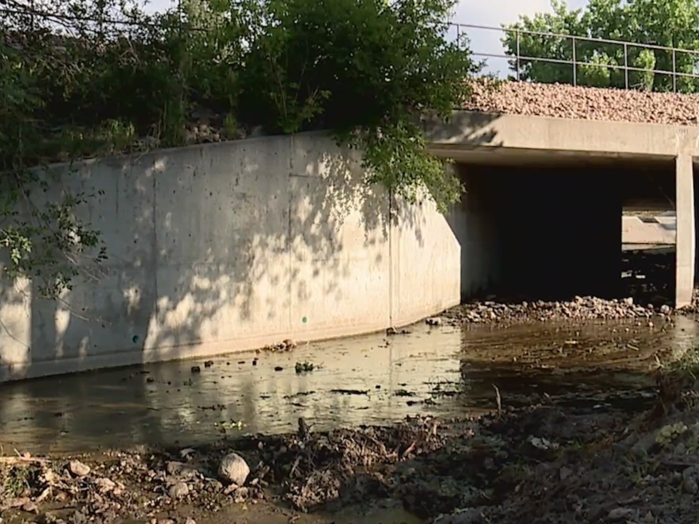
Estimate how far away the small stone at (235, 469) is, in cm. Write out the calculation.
Edges: (220, 460), (248, 476)
Real size ≈ 21.0 cm
Apparent size = √((248 − 220)² + (476 − 460)²) = 32 px
Focal length ≈ 850 px
Depth = focal length × real size / apparent size = 850 × 21.0 / 32 = 557.8 cm
